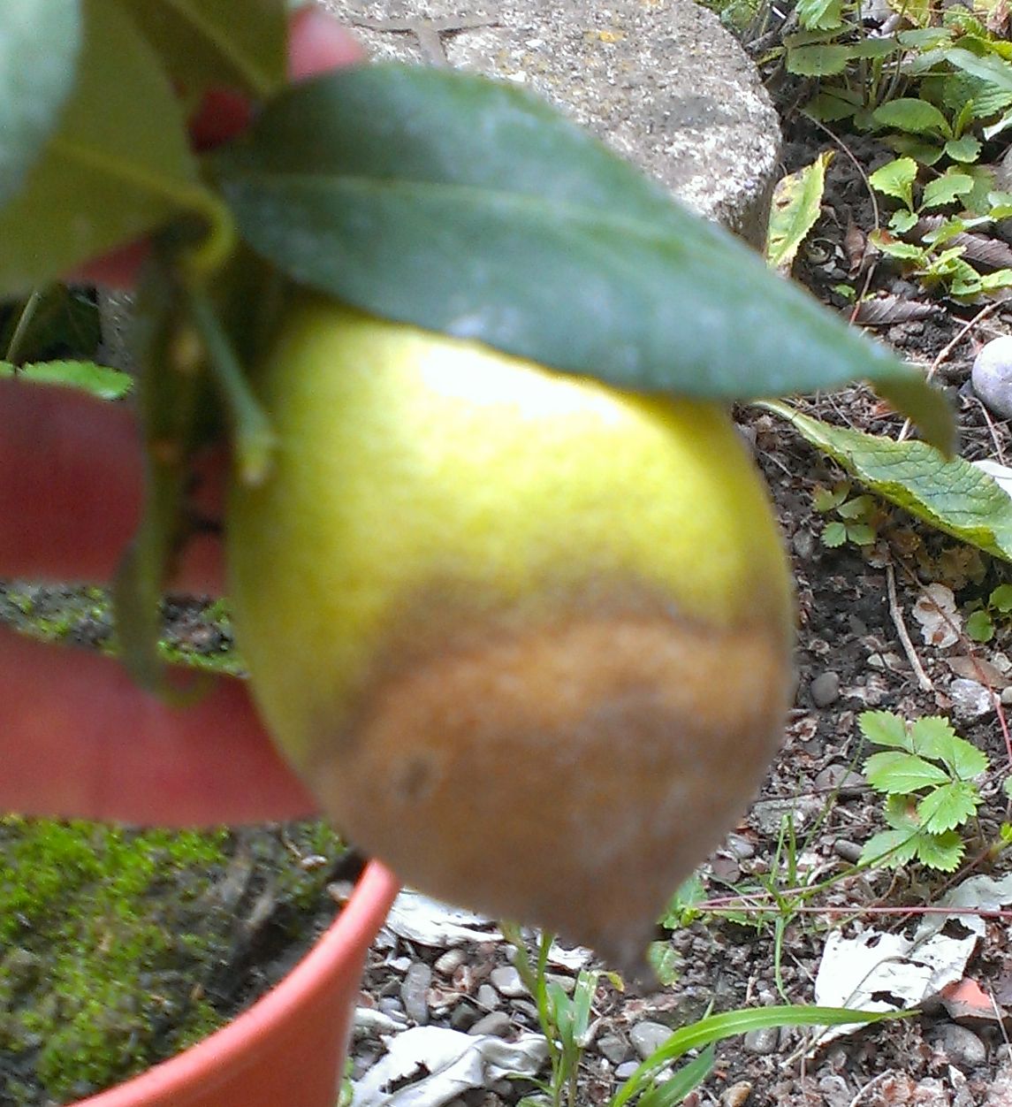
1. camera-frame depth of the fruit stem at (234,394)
18.3 cm
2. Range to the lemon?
18.5 cm
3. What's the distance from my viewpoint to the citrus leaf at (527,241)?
19.1 cm
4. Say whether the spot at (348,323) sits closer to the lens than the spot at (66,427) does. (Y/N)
Y
